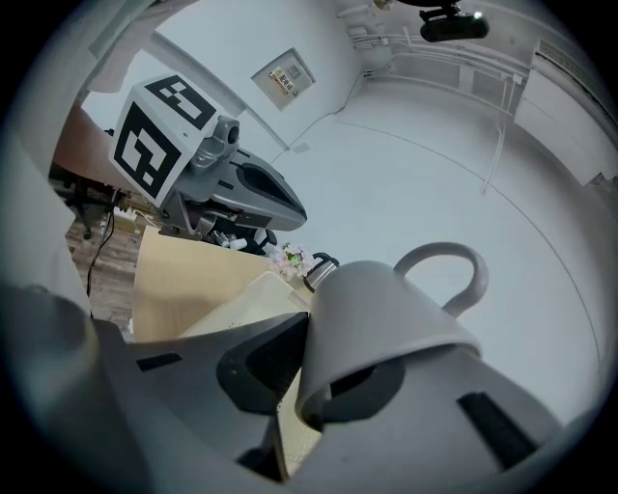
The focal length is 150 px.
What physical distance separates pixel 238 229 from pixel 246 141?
88.4cm

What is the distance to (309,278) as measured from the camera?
0.777m

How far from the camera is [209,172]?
0.101 meters

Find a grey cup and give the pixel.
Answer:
(386, 319)

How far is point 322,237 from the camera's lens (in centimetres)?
113.6

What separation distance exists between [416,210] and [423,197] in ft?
0.373

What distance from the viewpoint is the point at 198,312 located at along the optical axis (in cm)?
26.8

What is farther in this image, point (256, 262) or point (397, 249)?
point (397, 249)

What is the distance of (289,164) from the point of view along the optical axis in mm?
1564

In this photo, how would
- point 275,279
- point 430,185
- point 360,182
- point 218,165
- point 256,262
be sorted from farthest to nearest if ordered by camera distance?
point 360,182
point 430,185
point 256,262
point 275,279
point 218,165

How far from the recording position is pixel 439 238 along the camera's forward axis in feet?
2.338

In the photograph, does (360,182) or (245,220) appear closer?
(245,220)

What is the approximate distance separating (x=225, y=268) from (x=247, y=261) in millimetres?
127

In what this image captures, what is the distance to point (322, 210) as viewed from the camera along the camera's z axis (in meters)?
1.191

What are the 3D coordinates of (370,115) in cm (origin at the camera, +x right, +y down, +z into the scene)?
(61.3, -133.5, 114.8)

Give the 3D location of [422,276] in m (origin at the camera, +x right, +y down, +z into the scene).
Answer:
(0.659, 0.191, 0.728)

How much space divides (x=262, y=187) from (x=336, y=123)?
1.804m

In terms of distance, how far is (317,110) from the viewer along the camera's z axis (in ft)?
4.193
